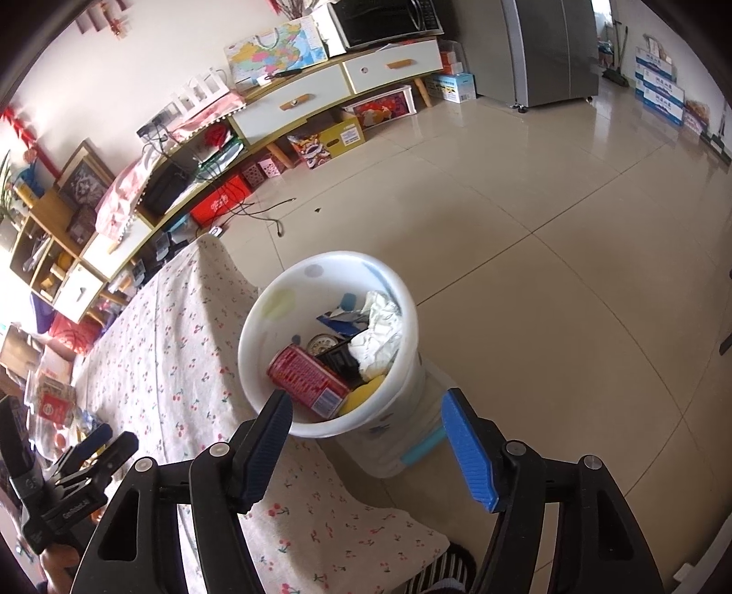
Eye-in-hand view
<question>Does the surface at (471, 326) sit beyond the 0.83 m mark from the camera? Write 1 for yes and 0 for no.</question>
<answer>0</answer>
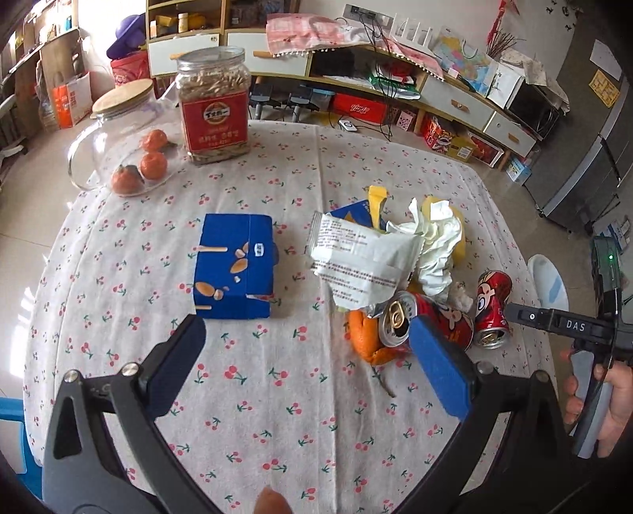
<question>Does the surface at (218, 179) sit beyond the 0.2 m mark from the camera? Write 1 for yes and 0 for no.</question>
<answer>1</answer>
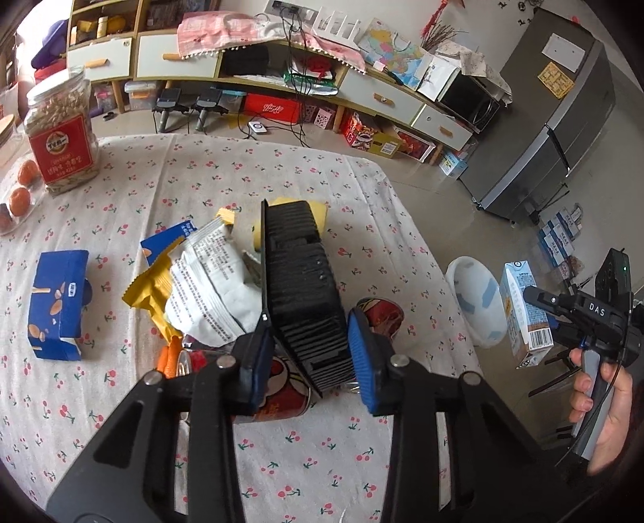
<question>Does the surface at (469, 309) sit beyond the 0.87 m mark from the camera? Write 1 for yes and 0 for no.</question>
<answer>0</answer>
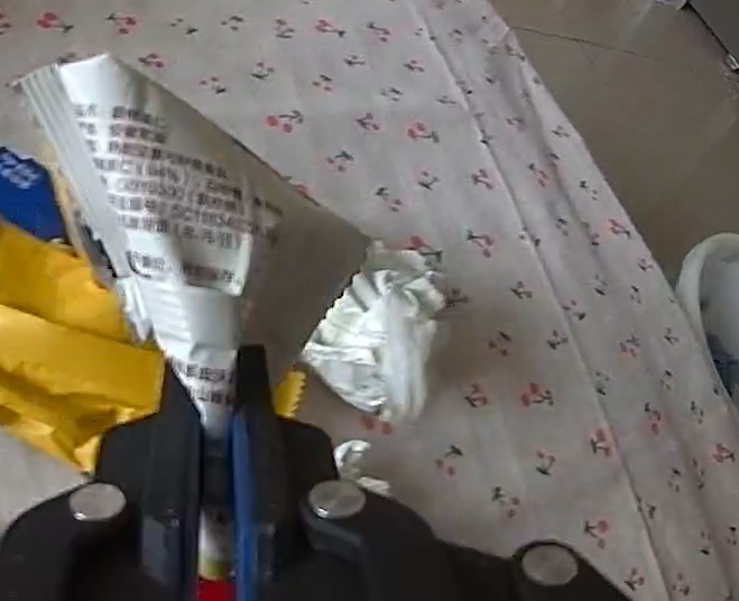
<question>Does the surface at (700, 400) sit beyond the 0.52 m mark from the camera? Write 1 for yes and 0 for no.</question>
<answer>0</answer>
